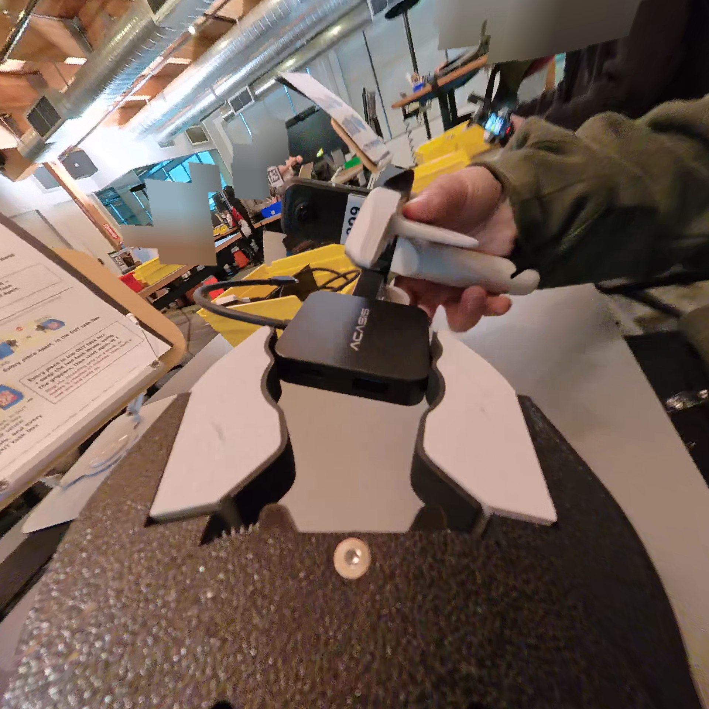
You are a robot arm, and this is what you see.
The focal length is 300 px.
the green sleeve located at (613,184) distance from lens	0.21 m
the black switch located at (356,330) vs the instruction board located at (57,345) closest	the black switch
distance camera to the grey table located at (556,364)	0.29 m
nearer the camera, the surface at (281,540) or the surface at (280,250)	the surface at (281,540)
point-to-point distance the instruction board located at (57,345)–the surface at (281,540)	0.50 m
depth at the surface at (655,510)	0.18 m
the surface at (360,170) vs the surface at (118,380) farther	the surface at (360,170)
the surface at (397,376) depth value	0.10 m
